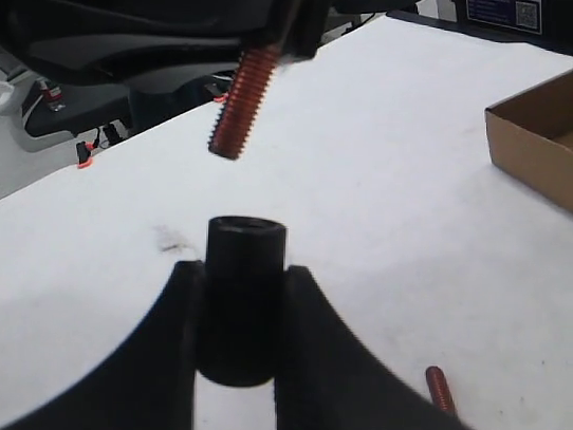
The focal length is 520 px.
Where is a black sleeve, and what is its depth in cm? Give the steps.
Location: (243, 253)
Endpoints: (232, 386), (250, 217)
Size in pixels = √((250 - 232)² + (386 - 217)²) = 170 px
Real size ≈ 3.4 cm
Depth = focal length · real size / size in pixels = 520 · 3.4 / 170 = 10.4 cm
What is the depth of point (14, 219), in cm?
60.6
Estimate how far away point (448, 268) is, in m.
0.33
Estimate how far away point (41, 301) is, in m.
0.45
